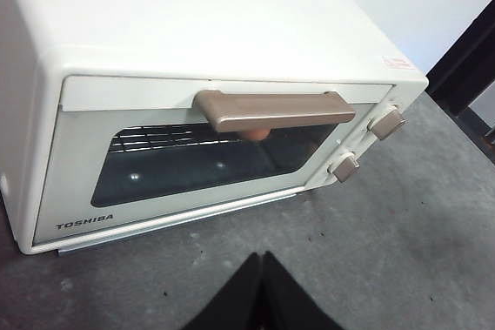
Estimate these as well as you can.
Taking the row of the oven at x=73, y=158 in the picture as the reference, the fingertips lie below it.
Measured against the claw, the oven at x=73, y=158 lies left.
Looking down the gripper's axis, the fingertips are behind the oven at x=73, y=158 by 11 cm.
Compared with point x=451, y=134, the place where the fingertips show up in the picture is lower.
